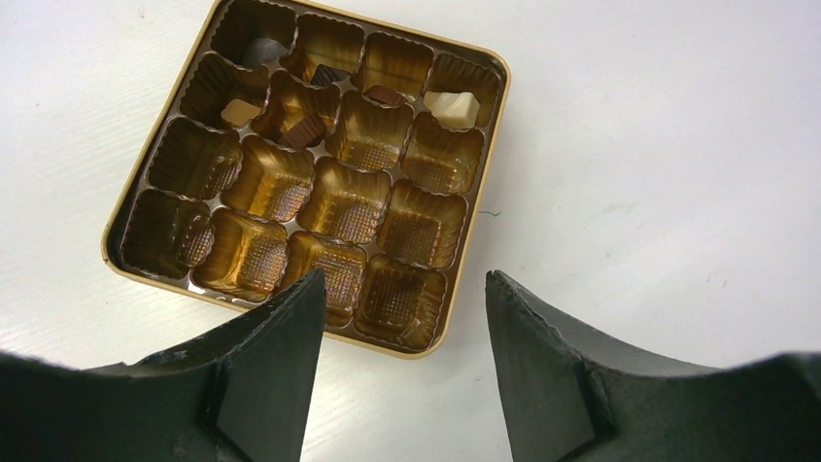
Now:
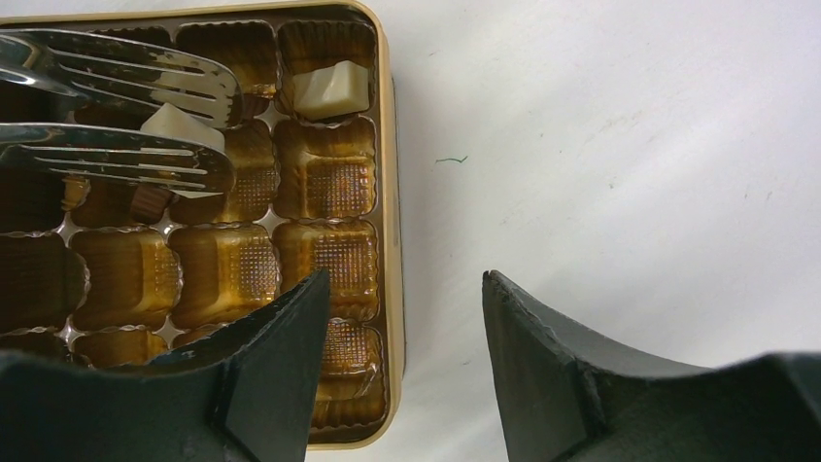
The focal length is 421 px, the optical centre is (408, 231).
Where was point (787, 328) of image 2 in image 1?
hidden
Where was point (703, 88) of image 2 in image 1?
[680, 195]
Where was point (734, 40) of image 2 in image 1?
[703, 166]
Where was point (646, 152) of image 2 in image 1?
[636, 234]
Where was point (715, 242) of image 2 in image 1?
[684, 313]
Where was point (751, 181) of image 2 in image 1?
[712, 270]
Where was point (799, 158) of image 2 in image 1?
[746, 259]
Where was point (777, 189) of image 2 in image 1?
[731, 279]
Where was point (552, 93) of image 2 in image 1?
[570, 178]
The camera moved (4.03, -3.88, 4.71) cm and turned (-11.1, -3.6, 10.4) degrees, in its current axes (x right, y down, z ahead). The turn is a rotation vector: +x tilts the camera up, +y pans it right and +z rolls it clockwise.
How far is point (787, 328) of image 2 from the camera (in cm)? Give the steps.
In image 1: hidden, so can't triangulate
Estimated depth ≈ 21.1 cm
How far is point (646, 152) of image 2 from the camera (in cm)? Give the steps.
In image 1: (636, 234)
Lens distortion: small
Corrected for the turn = (636, 234) rotated by (11.1, 3.6, -10.4) degrees = (667, 104)
Parallax in y = 104 - 152 = -48 px
Pixels from centre = 104 - 231 = -127 px
Depth = (focal length × move down - pixels from centre × move ahead) / parallax = (421 × (-3.88) - (-127) × 4.71) / (-48) = (-1633.48 - (-598.17)) / (-48) = -1035.31 / (-48) = 21.6 cm
